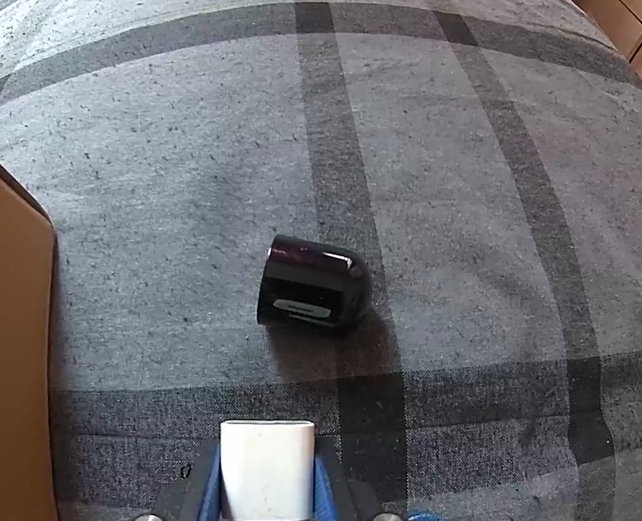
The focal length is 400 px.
By what amount is the spot at column 351, row 92 deeper than the spot at column 224, row 318? Tell me briefly. Approximately 64 millimetres.
By what amount is the spot at column 383, row 29 deeper than the spot at column 15, row 367? Tell me briefly. Approximately 142 millimetres.
depth of the spot at column 592, row 398 relative to the spot at column 62, row 519, how much more
Tell me briefly. I'd say 33 millimetres.
From the spot at column 224, row 318, how far is the spot at column 246, row 411? Tell me briefly. About 42 millimetres, straight-line.
Estimate depth: the spot at column 246, row 411. Tell me briefly. Somewhere near 151 millimetres.
